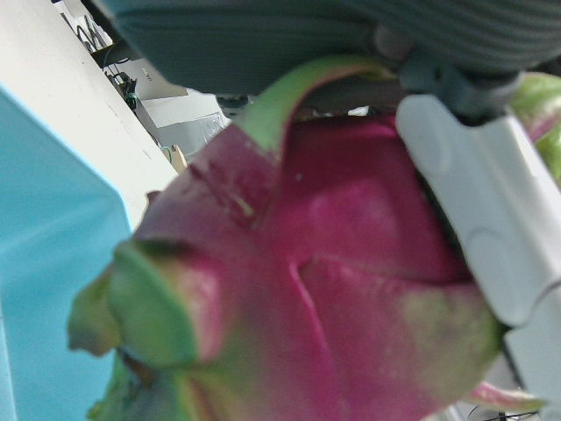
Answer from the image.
1. how far is it the point at (12, 20) to the point at (60, 98)
Use centimetres. Return JSON.
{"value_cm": 10.8}
2. From this vantage point, how far off is the point at (223, 132) (centimetres)? Return JSON.
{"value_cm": 8.2}
3. Does the point at (60, 98) or the point at (423, 89) sit farther from the camera? Return JSON.
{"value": "point at (60, 98)"}
4. What's the depth to the point at (472, 296) (centimetres)? Return JSON.
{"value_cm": 7.9}
5. Camera distance of the point at (12, 20) (centimetres)? Return JSON.
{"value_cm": 51.5}
6. For this image, is the point at (181, 388) less than 20 cm away from the camera? Return JSON.
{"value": true}
